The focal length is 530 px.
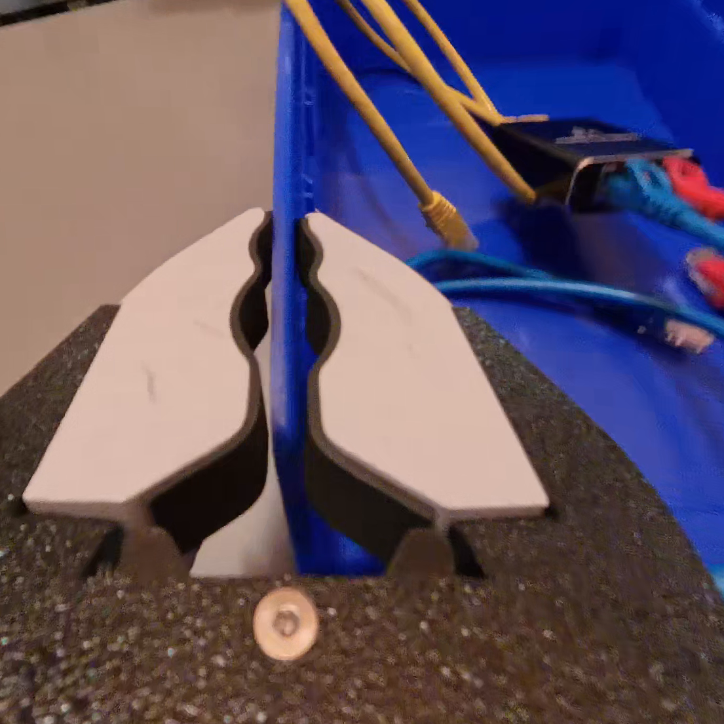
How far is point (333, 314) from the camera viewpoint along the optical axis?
3.67 inches

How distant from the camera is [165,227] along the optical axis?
0.804ft

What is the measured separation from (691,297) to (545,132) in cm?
9.0

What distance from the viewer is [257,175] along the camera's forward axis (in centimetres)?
26.4

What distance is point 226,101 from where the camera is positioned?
0.289 m

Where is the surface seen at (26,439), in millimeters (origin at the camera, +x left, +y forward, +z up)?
(45, 68, -10)

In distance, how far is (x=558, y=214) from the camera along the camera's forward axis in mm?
248

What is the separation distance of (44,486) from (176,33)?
0.365 meters

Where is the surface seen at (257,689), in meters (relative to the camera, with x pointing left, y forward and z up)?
(0.009, 0.050, -0.027)

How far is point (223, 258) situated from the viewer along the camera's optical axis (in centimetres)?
10.1

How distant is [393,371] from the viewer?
0.276 feet

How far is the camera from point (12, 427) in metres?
0.069

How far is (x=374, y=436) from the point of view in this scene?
2.96 inches

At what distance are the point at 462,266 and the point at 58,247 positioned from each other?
7.56 inches

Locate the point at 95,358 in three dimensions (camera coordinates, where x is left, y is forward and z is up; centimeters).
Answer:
(4.2, 7.9, 0.1)
